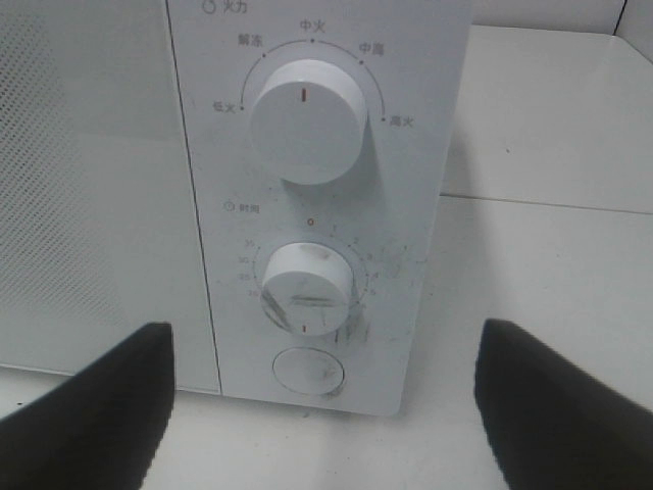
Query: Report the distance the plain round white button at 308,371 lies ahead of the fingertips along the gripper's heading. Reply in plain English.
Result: Looking down the gripper's axis, the fingertips are behind the plain round white button at 308,371 by 10.6 cm.
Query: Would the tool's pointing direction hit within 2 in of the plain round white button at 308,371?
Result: no
